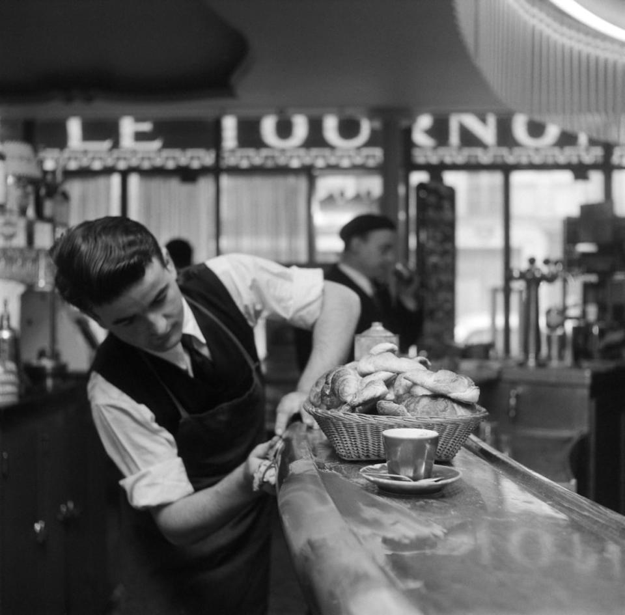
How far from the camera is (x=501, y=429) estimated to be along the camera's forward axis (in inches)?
162

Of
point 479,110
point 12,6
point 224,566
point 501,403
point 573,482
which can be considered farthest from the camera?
point 479,110

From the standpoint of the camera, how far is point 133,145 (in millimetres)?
8625

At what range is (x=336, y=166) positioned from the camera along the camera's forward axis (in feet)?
28.1

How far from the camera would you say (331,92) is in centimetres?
754

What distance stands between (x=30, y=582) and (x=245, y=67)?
4742 millimetres

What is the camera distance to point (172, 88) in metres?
7.26

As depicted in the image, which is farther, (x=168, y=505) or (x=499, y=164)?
(x=499, y=164)

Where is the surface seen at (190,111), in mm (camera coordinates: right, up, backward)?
(-1241, 1991, -8352)

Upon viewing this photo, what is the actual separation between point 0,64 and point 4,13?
1.34 meters

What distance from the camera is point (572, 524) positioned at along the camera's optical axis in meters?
1.02

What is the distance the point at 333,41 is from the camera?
6012 mm

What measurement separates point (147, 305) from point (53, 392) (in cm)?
185

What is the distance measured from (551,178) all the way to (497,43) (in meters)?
7.02

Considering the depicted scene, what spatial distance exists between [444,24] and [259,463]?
4679mm

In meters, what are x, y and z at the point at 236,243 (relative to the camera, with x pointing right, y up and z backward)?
(-0.81, 0.68, -8.70)

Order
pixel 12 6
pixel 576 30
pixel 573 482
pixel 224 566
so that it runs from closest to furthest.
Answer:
pixel 576 30 → pixel 224 566 → pixel 573 482 → pixel 12 6

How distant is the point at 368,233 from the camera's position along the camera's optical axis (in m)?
4.22

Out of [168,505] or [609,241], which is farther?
[609,241]

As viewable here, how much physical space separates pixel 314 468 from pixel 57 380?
300 cm

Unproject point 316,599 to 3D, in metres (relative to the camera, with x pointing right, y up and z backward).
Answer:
(0.00, -0.28, -0.80)

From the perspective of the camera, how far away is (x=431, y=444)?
1.17 meters

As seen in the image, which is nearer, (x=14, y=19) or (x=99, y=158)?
(x=14, y=19)
